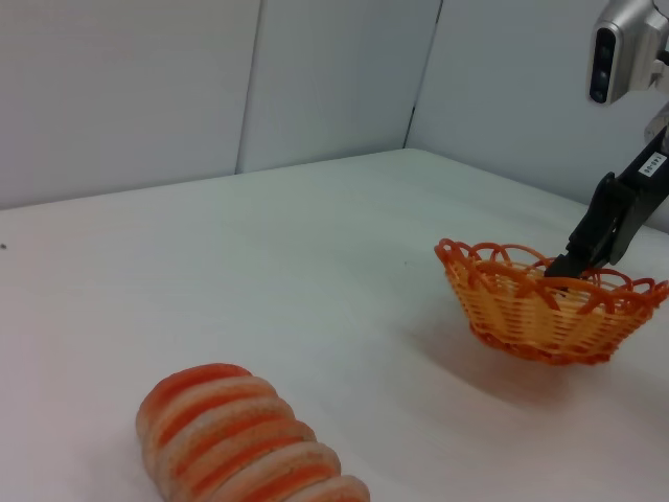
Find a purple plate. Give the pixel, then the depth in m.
Purple plate not found
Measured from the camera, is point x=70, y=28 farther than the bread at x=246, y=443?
Yes
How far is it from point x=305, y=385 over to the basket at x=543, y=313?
0.136 meters
